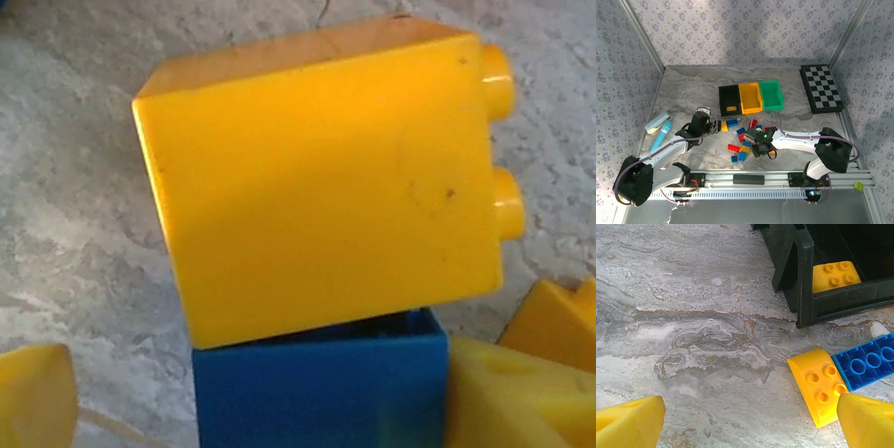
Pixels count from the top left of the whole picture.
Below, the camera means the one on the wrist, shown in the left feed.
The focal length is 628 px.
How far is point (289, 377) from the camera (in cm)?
7.7
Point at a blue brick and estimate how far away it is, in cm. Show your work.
Position in the image: (321, 423)
Edge pixels: (198, 413), (444, 413)
Apparent span = 444 − 198 = 246 px
Real span ≈ 3.2 cm
Depth = focal length × real span / apparent span = 628 × 3.2 / 246 = 8.2 cm
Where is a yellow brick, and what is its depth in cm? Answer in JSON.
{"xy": [321, 174], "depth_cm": 7.0}
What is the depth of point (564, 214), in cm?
10.6
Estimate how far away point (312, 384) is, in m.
0.078
